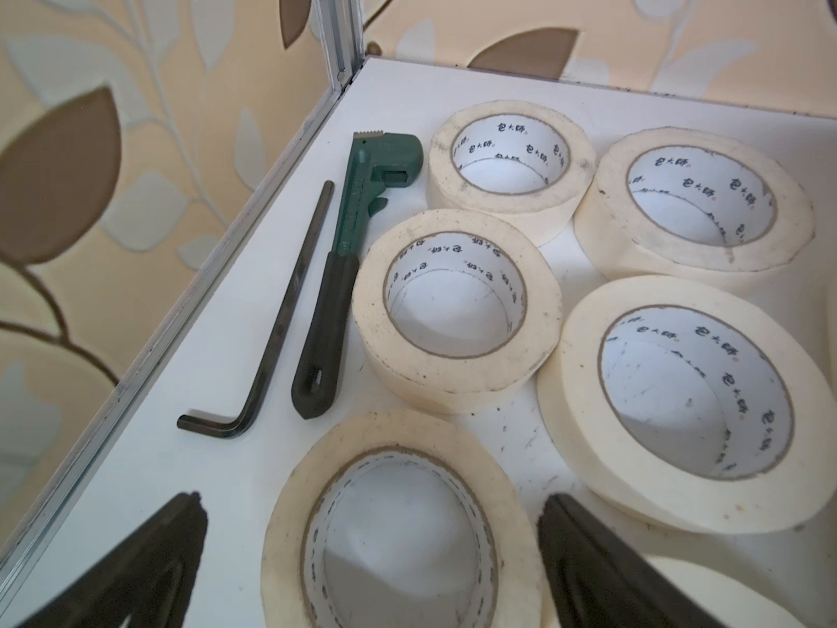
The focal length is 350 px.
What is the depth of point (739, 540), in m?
0.165
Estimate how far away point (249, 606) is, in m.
0.172
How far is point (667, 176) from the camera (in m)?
0.252
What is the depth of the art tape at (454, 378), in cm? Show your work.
Actual size ≈ 11.4 cm
Edges: (381, 236), (525, 380)
Size in pixels = sqrt((525 - 381)^2 + (380 - 236)^2) = 204 px
Depth = focal length * actual size / size in pixels = 350 * 11.4 / 204 = 19.6 cm
